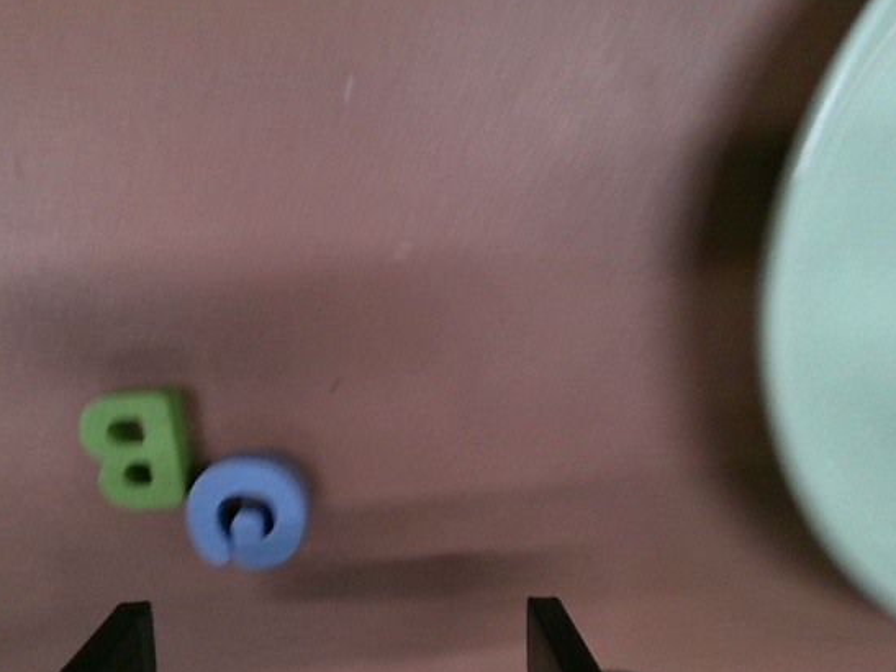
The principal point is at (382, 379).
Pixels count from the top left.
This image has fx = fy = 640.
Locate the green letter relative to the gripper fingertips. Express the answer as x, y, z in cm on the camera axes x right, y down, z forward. [-5.5, -4.6, 0.3]
